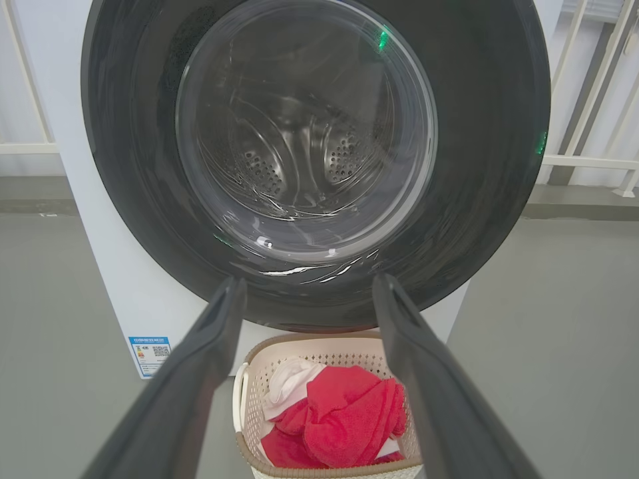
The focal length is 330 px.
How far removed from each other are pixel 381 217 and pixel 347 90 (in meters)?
0.178

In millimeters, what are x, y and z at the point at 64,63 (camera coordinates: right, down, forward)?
(-284, -198, 351)

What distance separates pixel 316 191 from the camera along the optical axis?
496mm

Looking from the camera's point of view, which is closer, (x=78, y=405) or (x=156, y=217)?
(x=156, y=217)

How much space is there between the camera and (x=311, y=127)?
44.8 cm

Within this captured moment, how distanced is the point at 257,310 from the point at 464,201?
0.324 m

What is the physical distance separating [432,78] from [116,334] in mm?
798

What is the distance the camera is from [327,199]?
0.498m

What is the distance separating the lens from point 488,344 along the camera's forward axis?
76.7cm

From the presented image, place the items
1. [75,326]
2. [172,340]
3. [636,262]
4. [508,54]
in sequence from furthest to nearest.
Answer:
[636,262], [75,326], [172,340], [508,54]

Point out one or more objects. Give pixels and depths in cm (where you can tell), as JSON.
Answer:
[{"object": "washing machine door", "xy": [309, 133], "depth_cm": 45.3}, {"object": "basket", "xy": [315, 338]}, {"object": "clothes", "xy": [341, 419], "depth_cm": 44.2}]

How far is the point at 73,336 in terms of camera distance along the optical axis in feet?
2.357

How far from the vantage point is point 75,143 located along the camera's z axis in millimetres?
392

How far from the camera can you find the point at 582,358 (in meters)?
0.741

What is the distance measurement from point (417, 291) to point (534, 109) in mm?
258

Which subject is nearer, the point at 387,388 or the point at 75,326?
the point at 387,388

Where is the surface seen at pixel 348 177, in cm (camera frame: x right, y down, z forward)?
(4.4, -9.1, 48.2)

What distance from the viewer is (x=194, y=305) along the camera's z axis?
0.525m
